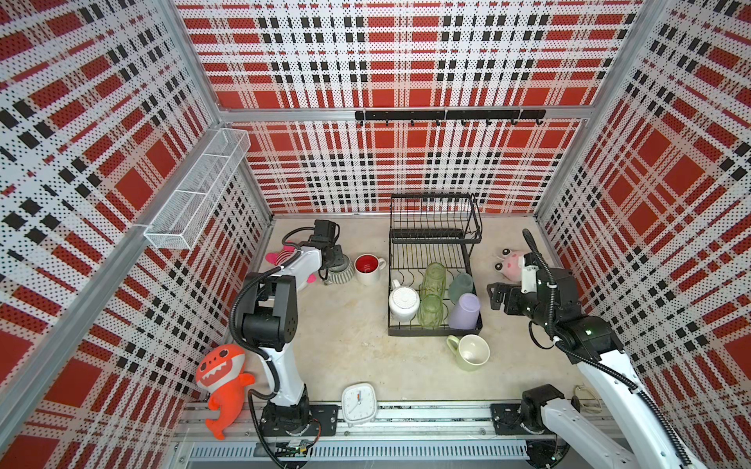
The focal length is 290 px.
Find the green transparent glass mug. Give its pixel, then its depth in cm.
(430, 312), 84.8 cm
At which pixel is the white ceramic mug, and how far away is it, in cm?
(404, 301), 85.3 cm
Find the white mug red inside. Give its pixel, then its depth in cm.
(367, 267), 103.4 cm
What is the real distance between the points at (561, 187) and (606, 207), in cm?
24.9
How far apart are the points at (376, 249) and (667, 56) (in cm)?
96.9
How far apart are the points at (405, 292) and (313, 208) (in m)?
0.64
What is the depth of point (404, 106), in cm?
91.3
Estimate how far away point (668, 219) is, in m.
0.69
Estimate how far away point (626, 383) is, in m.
0.44
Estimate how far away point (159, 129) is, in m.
0.70
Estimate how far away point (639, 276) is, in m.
0.78
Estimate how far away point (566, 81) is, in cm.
85.8
